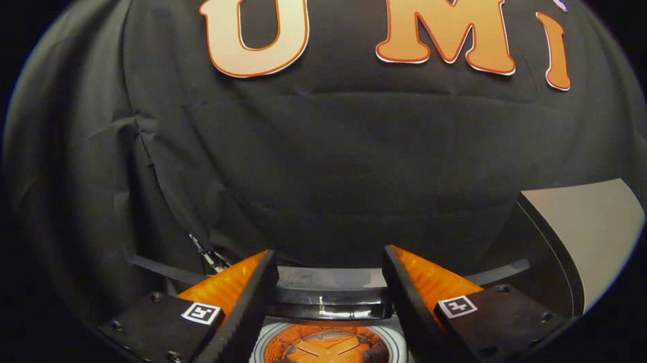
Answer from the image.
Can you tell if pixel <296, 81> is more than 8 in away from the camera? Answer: Yes.
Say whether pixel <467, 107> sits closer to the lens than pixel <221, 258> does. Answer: Yes.
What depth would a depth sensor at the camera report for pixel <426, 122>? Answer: Estimated at 18.2 in.
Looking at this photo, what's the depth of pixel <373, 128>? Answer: Its depth is about 19.4 in.
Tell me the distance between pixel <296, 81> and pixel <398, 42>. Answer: I get 9.9 in.
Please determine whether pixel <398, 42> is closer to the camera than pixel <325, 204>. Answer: Yes.
